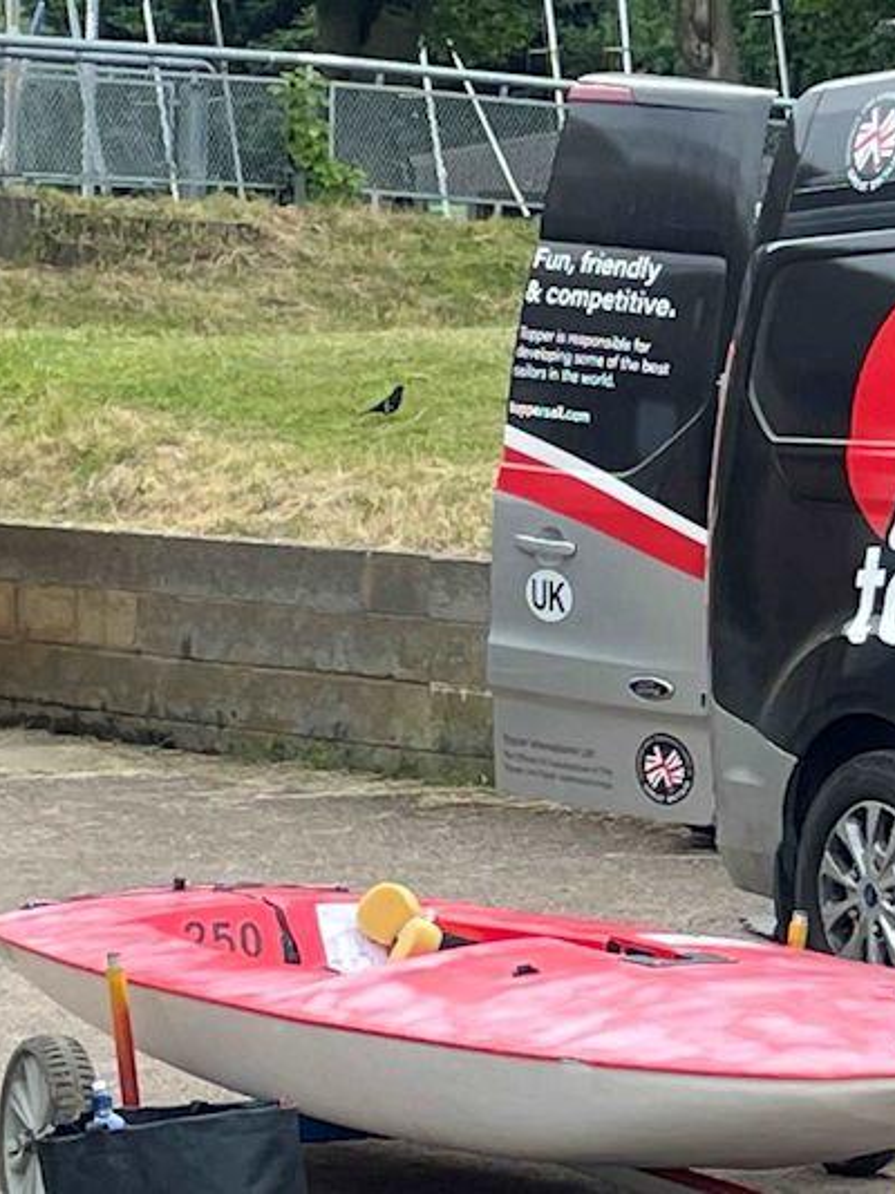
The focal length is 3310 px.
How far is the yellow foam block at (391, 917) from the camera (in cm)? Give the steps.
Edge pixels: (408, 888), (363, 935)
Actual span ≈ 14.8 cm
Span in pixels = sqrt((408 - 363)^2 + (935 - 888)^2) = 65 px
Distance = focal length * actual span / span in pixels = 3310 * 14.8 / 65 = 753.7 cm
